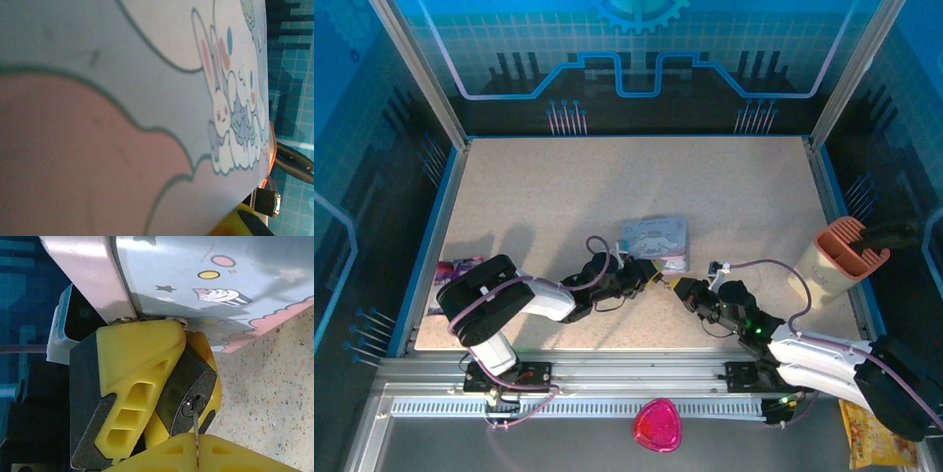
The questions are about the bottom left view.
Check whether the tiny padlock at (189, 407) sits less than 1 cm away from the jaw tips. Answer: no
